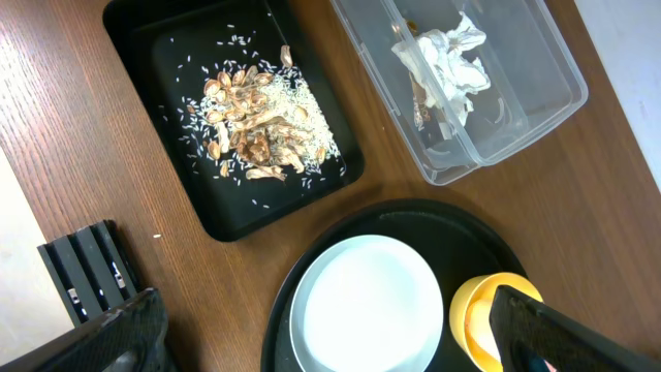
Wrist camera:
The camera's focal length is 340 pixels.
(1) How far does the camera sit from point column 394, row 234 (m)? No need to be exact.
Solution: 0.42 meters
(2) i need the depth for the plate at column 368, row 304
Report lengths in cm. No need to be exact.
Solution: 40 centimeters
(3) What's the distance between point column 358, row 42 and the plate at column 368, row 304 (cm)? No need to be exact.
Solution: 33 centimeters
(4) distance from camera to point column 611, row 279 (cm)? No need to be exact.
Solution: 51 centimeters
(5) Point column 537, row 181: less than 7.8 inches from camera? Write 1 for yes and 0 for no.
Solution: 0
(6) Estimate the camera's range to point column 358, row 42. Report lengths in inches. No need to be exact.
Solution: 17 inches
